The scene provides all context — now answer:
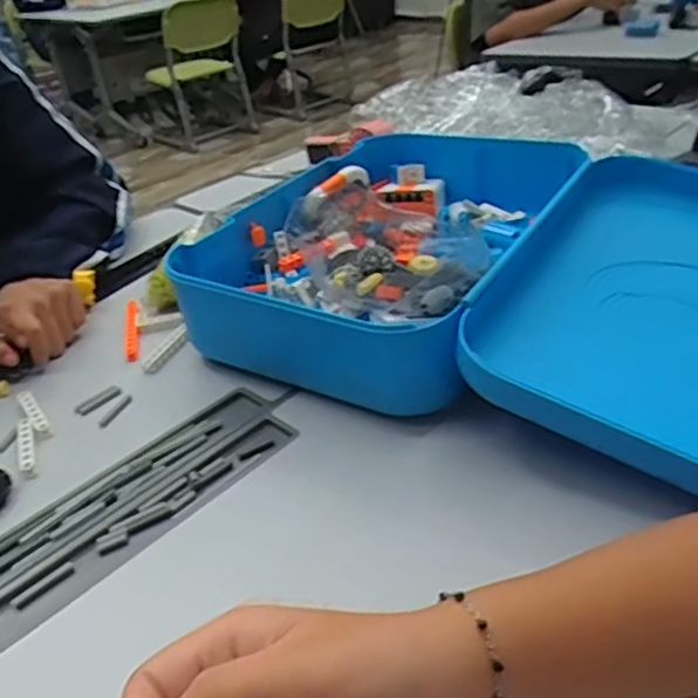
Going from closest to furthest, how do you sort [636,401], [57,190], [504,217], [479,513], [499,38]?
[479,513] → [636,401] → [504,217] → [57,190] → [499,38]

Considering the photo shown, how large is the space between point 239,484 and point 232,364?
13.6cm

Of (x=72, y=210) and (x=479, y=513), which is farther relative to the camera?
(x=72, y=210)

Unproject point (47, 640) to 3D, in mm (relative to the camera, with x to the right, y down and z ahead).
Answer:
(-177, 170, 400)

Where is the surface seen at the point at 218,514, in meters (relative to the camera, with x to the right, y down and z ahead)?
(-0.090, 0.114, 0.469)

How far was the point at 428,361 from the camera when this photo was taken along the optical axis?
484mm

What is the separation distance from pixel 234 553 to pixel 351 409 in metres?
0.144

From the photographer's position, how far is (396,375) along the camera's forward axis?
49.1 cm

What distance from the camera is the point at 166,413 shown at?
0.568 metres

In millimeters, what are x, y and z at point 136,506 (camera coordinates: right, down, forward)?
(-148, 109, 475)

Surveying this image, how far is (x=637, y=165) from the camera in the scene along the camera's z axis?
27.06 inches

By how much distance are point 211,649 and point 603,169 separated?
0.625 metres

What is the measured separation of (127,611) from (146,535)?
53mm

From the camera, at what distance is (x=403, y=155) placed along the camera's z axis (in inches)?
31.97

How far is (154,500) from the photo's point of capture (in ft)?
1.567

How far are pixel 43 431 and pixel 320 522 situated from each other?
0.806 ft

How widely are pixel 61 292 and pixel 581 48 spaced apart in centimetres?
135.4

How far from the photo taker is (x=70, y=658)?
0.393 meters

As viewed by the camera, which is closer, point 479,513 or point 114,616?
point 114,616

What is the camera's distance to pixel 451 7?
186.4cm

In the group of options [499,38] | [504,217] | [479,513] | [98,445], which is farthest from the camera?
[499,38]

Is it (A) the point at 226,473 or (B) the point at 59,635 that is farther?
(A) the point at 226,473

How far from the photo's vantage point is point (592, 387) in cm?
60.3
